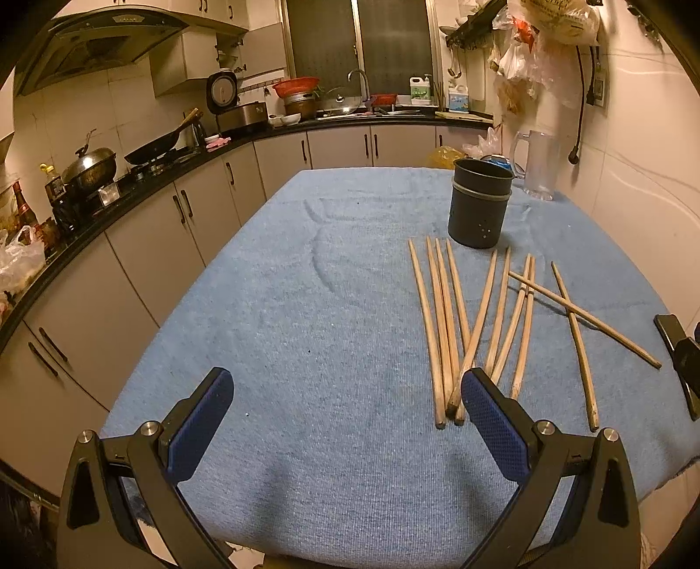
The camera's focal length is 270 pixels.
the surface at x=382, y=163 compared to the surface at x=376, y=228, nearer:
the surface at x=376, y=228
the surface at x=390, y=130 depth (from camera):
1285 millimeters
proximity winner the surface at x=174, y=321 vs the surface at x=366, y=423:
the surface at x=366, y=423
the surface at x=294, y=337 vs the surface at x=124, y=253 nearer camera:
the surface at x=294, y=337
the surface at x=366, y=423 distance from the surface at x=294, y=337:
101 millimeters
